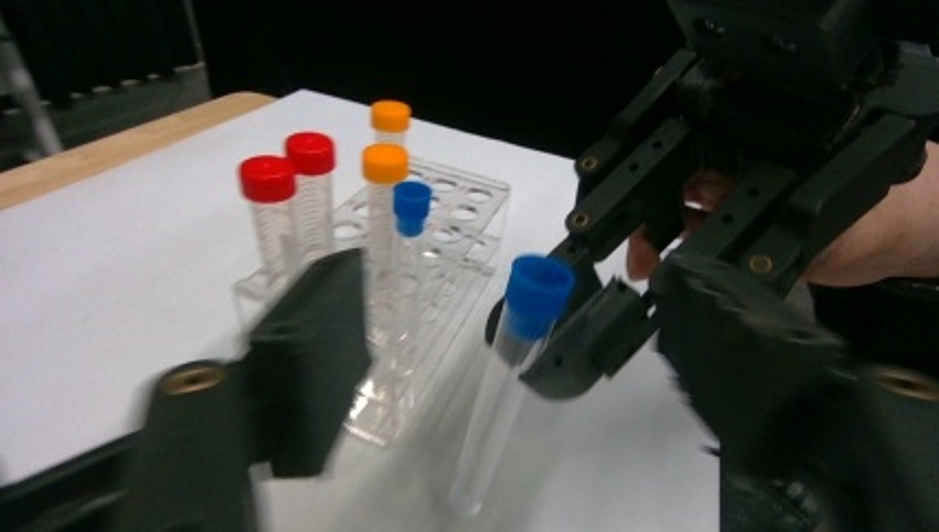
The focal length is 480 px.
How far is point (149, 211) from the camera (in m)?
0.367
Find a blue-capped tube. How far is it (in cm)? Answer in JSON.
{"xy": [543, 275], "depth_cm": 13.1}
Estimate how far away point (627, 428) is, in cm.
25.5
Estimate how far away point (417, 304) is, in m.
0.218
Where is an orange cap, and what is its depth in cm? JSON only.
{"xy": [382, 156], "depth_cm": 21.3}
